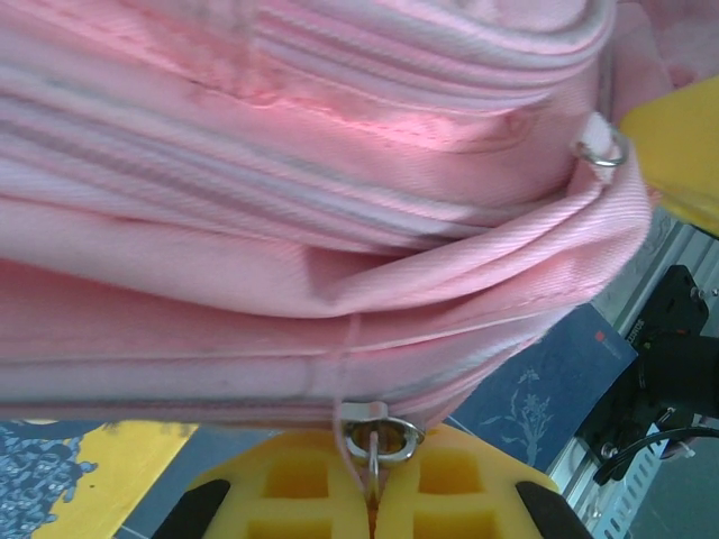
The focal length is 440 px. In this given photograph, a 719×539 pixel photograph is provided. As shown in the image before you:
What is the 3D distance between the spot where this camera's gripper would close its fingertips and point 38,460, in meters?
0.164

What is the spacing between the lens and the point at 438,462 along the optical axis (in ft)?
0.233

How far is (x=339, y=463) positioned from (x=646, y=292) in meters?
0.413

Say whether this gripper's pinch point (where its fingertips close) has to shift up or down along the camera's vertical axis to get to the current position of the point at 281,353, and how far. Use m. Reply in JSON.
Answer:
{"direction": "up", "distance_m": 0.021}

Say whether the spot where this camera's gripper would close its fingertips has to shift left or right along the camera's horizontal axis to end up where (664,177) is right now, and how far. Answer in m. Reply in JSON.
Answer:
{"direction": "right", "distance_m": 0.070}

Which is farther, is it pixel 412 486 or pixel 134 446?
pixel 134 446

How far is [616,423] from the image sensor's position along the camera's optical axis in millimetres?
354

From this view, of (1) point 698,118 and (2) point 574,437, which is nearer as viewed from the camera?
(1) point 698,118

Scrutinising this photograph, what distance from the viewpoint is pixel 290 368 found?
0.074 metres

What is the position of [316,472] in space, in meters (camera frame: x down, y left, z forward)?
(0.032, 0.008, 0.070)

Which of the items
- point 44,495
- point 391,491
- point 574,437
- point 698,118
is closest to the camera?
point 391,491

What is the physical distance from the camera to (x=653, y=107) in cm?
10.7

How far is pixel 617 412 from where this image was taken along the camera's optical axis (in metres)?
0.354

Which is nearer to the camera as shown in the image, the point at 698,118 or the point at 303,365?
the point at 303,365

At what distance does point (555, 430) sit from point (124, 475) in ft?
0.888

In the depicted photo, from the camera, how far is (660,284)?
398 millimetres

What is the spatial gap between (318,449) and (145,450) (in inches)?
6.36

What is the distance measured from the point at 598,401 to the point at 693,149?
0.299 meters

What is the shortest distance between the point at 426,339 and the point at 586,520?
374 millimetres

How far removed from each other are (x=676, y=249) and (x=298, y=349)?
1.516 feet

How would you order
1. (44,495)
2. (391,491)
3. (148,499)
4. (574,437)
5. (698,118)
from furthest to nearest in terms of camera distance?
(574,437), (148,499), (44,495), (698,118), (391,491)

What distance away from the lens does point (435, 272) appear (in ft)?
0.248

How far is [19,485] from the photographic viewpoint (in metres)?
0.174

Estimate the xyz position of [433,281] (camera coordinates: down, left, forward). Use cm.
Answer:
(0.2, -1.2, 7.6)

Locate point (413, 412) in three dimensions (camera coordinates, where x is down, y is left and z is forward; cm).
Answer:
(2.5, -0.8, 7.6)

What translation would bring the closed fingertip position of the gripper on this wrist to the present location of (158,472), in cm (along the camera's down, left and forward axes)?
(5.7, 9.5, 10.7)

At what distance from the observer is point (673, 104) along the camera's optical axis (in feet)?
0.336
